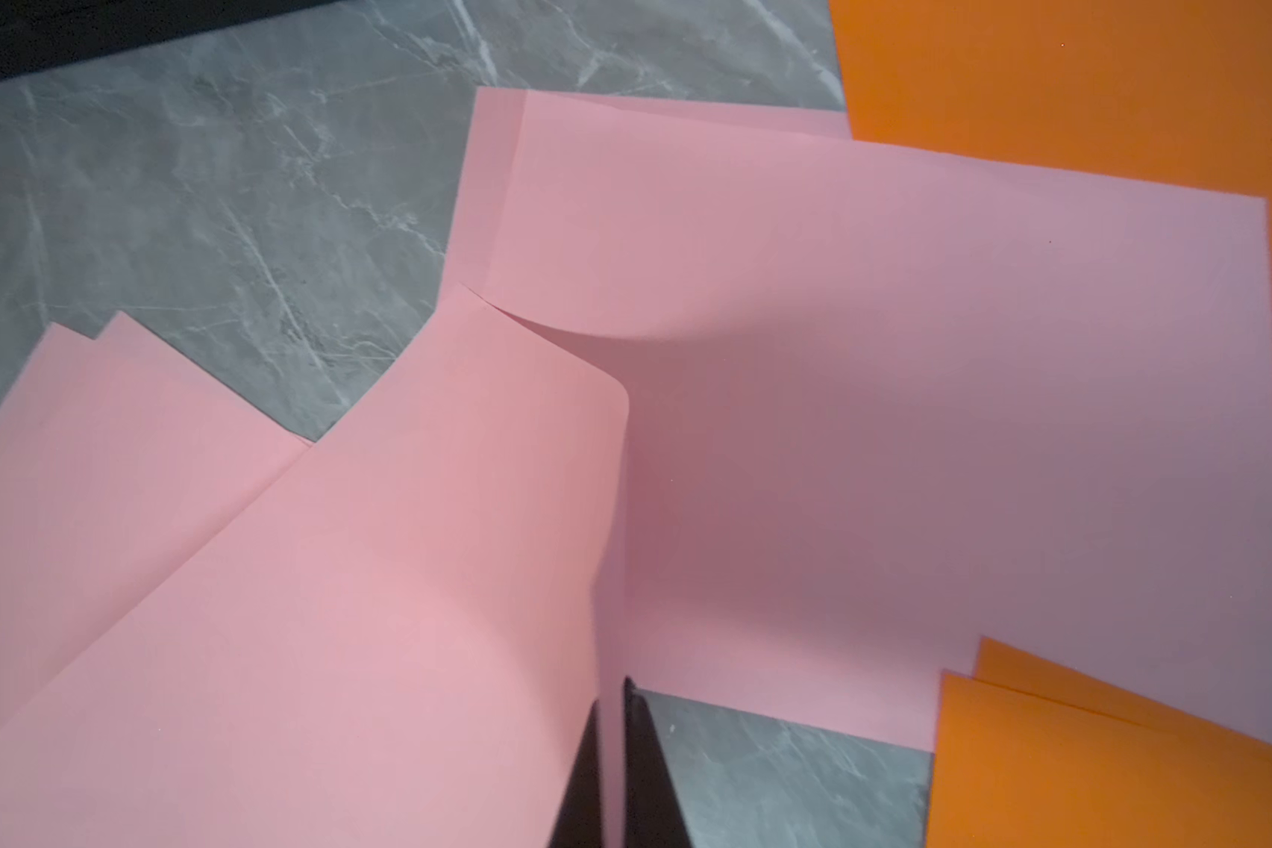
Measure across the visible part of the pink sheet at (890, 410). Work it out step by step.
Real size ≈ 21.3 cm
Edges: (844, 731), (928, 153)
Size in pixels = √((928 - 844)² + (731 - 153)²) = 584 px
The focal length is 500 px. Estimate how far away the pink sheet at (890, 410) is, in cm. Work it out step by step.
Depth = focal length · real size / size in pixels = 500 · 21.3 / 584 = 18.2 cm
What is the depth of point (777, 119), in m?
0.215
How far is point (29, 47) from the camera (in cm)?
22.6
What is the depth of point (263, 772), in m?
0.175
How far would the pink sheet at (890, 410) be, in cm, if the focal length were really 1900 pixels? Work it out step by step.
Depth = focal length · real size / size in pixels = 1900 · 21.3 / 584 = 69.3 cm
